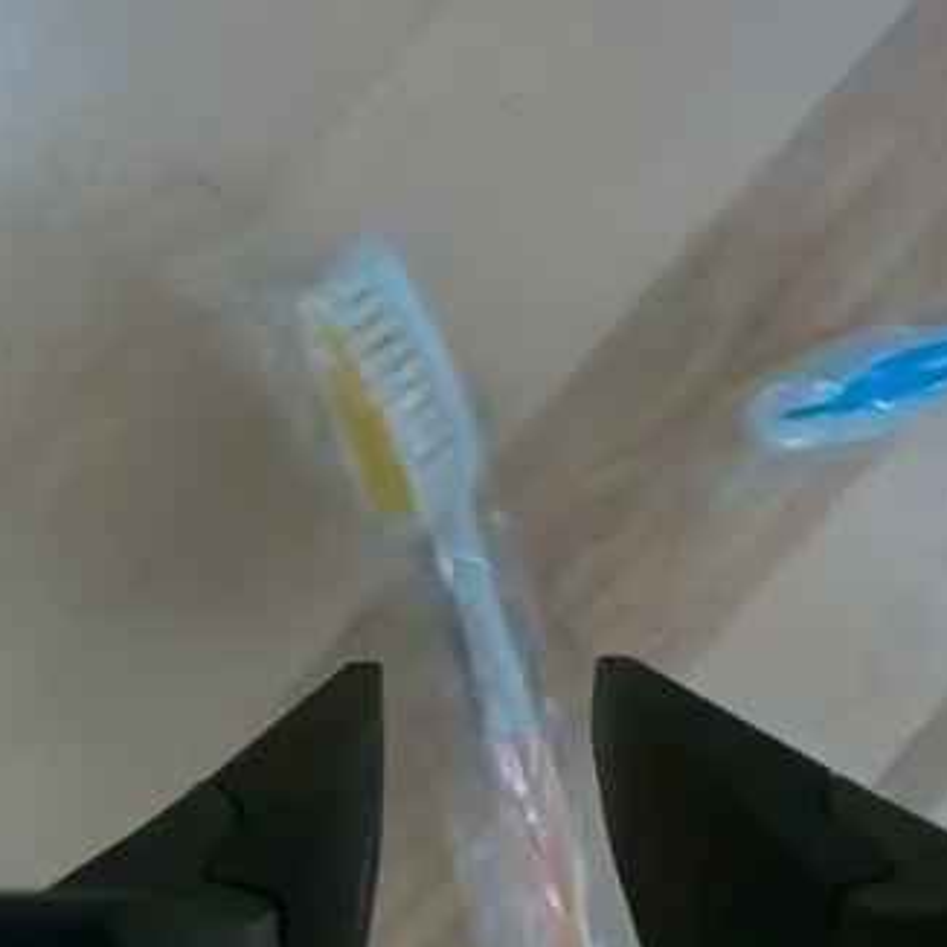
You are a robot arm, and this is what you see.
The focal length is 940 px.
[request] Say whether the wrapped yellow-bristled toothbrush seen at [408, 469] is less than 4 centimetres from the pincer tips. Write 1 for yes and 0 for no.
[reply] 1
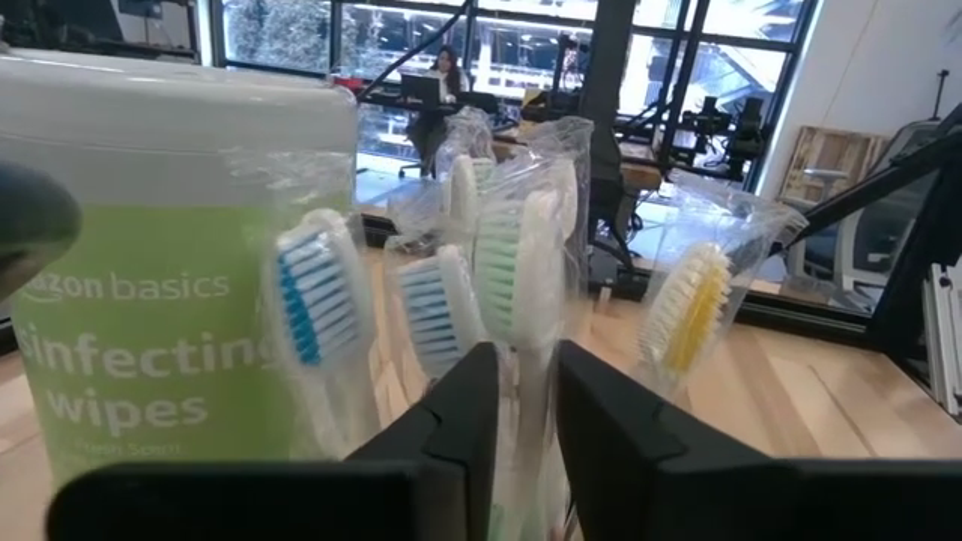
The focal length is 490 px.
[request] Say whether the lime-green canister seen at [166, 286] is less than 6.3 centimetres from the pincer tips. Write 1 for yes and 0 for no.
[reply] 0
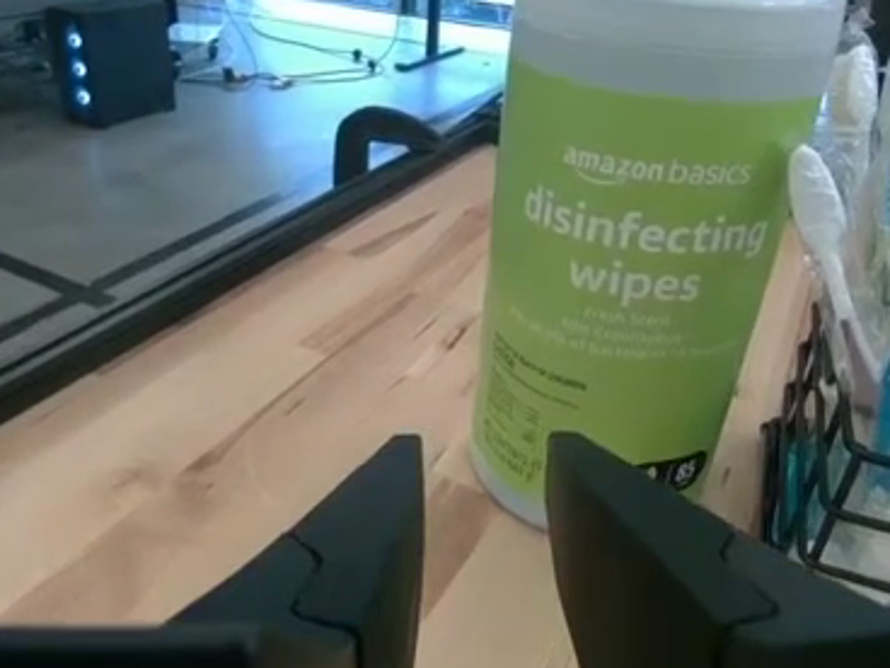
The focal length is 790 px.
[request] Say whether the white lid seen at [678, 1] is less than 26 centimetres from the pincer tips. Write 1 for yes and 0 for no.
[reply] 1
